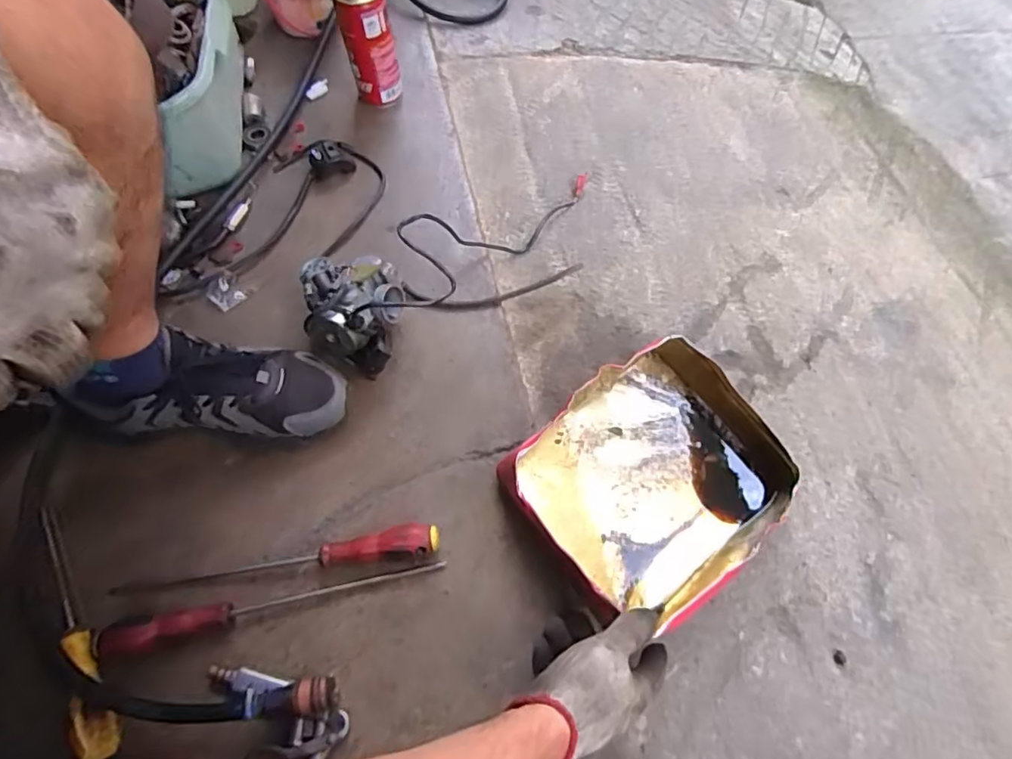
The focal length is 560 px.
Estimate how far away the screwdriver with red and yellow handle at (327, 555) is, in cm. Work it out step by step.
Opposite edges: (111, 589), (437, 551)
True size across the view ≈ 31.7 cm
Size in the image = sqrt((437 - 111)^2 + (589 - 551)^2) = 328 px
Distance = focal length * true size / size in the image = 560 * 31.7 / 328 = 54.1 cm
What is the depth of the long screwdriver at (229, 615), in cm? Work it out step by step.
Opposite edges: (95, 644), (438, 571)
True size across the view ≈ 32.8 cm
Size in the image = sqrt((438 - 95)^2 + (644 - 571)^2) = 351 px
Distance = focal length * true size / size in the image = 560 * 32.8 / 351 = 52.3 cm
